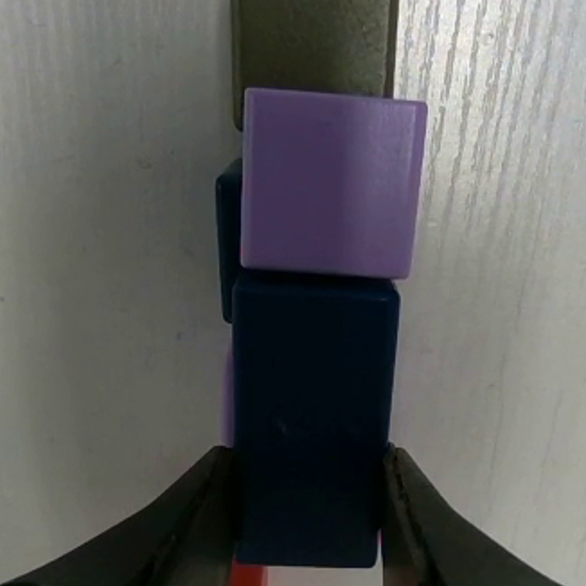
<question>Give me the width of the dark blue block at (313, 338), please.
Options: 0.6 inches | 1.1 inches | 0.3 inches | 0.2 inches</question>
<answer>1.1 inches</answer>
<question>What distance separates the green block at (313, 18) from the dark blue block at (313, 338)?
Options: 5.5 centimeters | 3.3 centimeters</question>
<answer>5.5 centimeters</answer>
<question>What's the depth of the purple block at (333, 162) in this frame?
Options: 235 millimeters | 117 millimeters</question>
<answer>117 millimeters</answer>
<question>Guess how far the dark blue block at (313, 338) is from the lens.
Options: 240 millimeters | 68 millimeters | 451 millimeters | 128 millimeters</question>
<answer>128 millimeters</answer>
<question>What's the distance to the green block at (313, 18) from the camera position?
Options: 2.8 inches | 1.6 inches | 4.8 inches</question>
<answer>4.8 inches</answer>
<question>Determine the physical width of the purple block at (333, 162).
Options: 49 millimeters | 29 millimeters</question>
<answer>29 millimeters</answer>
